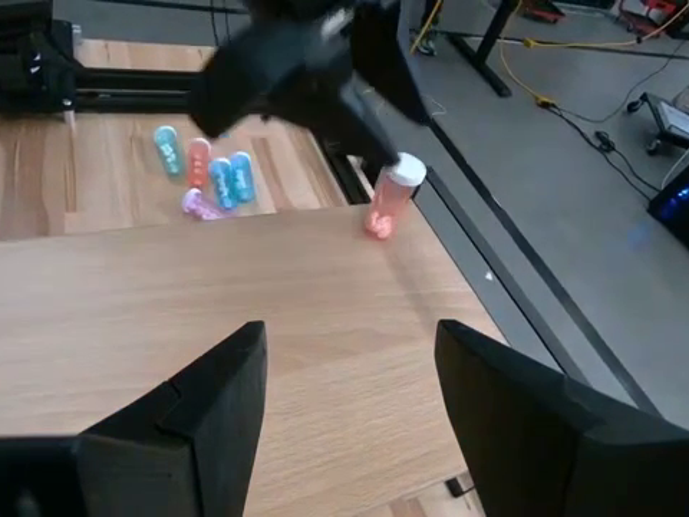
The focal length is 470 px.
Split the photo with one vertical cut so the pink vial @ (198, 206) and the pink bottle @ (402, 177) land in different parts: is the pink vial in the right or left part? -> left
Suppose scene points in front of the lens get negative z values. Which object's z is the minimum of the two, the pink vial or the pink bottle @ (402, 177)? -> the pink vial
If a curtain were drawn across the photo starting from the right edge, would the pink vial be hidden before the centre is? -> no
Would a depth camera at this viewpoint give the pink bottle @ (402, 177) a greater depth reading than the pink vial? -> no
